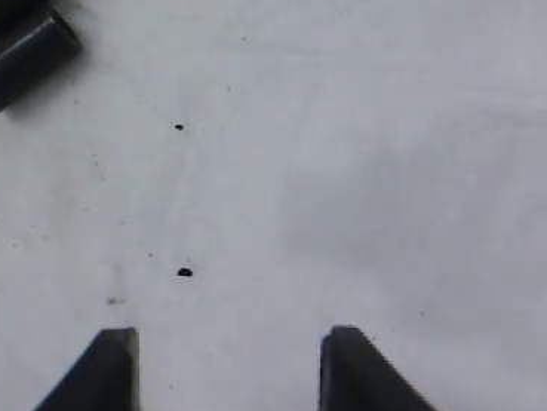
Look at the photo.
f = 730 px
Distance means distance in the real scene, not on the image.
point-to-point distance the spot at pixel 501,217–the spot at pixel 52,407 ... 15.9 cm
the spot at pixel 451,8 vs the spot at pixel 52,407 farther ... the spot at pixel 451,8
depth at the spot at pixel 501,217 ... 21.4 cm
lens-to-spot at pixel 430,117 distance ... 21.5 cm
depth of the spot at pixel 516,342 ... 21.3 cm
sensor-to-spot at pixel 116,264 distance ... 22.1 cm
the spot at pixel 435,247 z distance from camera ... 21.5 cm
